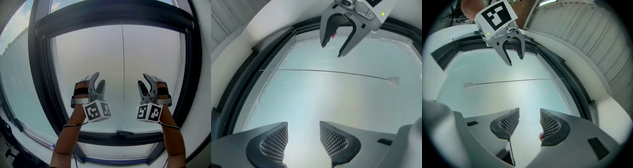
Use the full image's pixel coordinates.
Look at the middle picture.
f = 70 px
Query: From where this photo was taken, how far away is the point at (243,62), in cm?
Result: Somewhere near 58.1 centimetres.
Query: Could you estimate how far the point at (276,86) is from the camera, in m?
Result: About 0.245 metres from the camera.
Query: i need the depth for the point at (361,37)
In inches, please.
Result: Somewhere near 4.0 inches.
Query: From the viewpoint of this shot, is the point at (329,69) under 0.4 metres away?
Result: Yep
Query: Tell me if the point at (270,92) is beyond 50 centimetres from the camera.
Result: Nope
